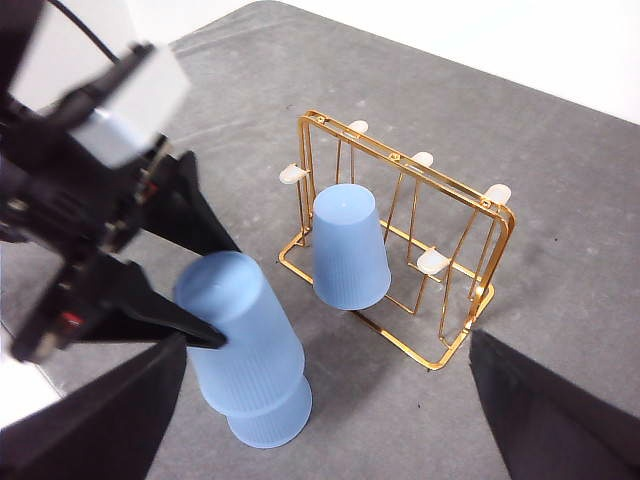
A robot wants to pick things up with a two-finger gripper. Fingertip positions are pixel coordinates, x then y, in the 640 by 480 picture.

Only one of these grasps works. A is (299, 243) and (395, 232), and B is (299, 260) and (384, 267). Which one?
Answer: A

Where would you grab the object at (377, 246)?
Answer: [[306, 231], [386, 238]]

